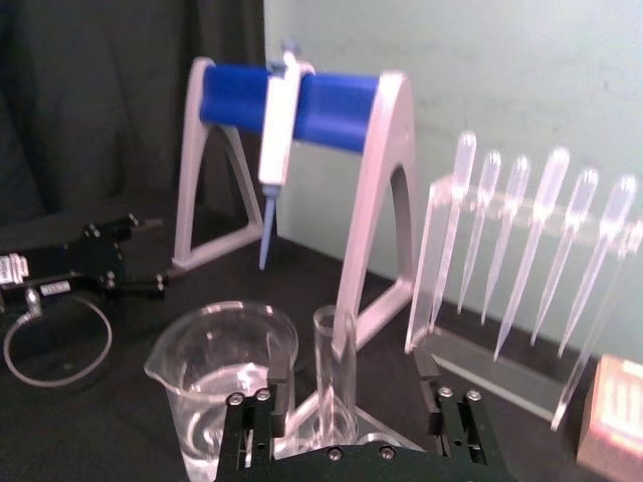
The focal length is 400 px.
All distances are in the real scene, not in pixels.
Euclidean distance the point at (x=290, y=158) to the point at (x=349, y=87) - 62.2 cm
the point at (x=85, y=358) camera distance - 40.6 cm
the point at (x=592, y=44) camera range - 56.2 cm
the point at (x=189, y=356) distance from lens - 29.4 cm
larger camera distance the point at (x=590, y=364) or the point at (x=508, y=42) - the point at (x=508, y=42)
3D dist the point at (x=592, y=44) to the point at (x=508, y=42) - 11.3 cm
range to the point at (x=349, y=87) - 37.1 cm
